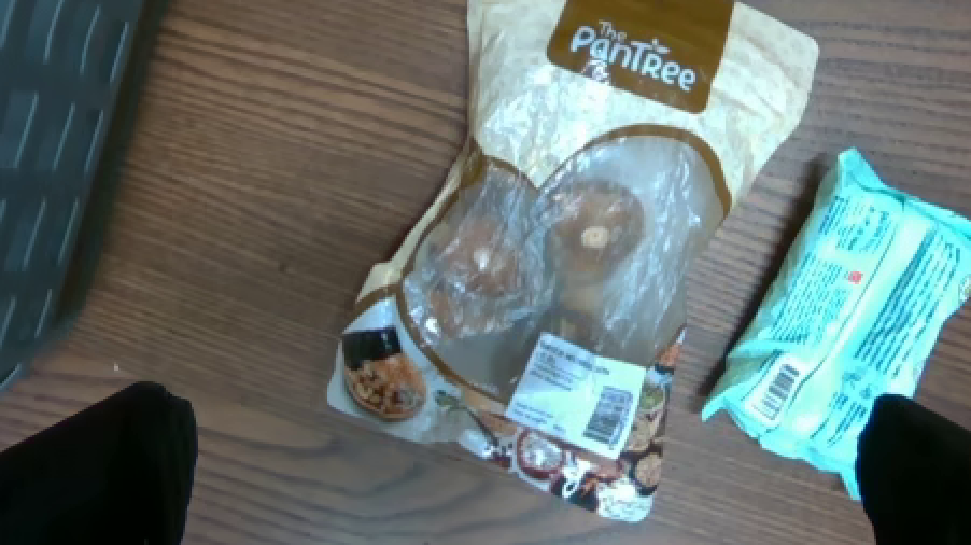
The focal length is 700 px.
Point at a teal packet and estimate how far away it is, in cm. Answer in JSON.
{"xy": [892, 259], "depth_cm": 28.2}
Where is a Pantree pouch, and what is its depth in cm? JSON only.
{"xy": [638, 80], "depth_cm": 28.4}
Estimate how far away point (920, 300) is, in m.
0.278
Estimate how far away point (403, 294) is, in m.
0.287
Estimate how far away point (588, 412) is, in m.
0.276
